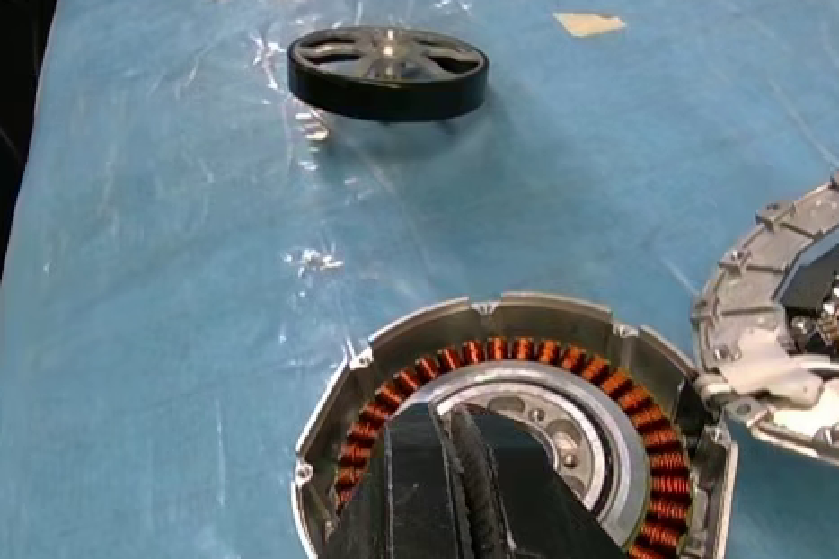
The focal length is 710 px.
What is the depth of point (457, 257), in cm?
23.2
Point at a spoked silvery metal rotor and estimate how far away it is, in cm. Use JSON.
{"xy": [360, 70], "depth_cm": 26.8}
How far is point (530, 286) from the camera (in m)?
0.218
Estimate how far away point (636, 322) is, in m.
0.201
